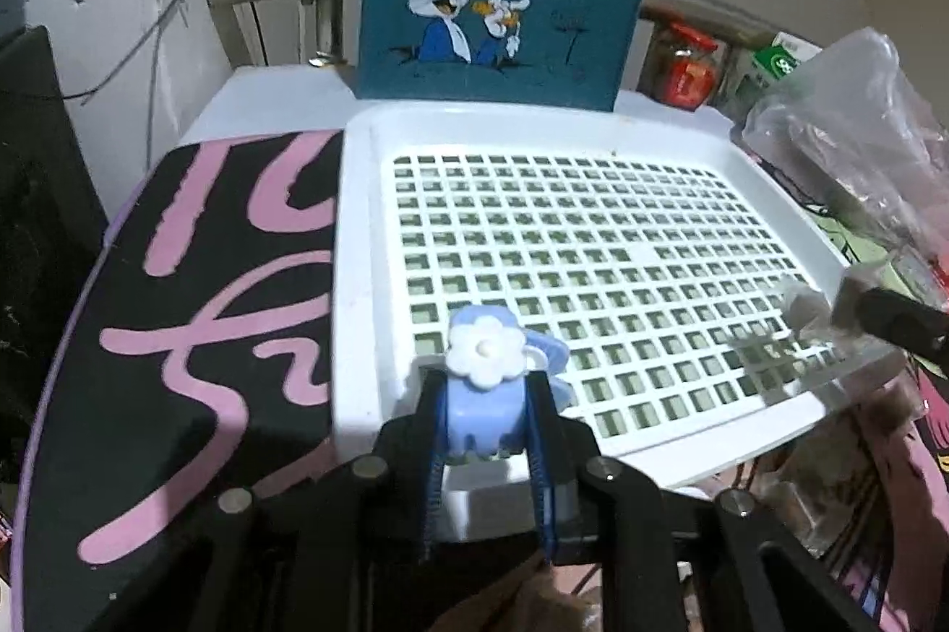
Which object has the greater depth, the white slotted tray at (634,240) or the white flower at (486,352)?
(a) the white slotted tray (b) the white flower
(a)

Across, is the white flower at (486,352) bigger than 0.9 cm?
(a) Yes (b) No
(a)

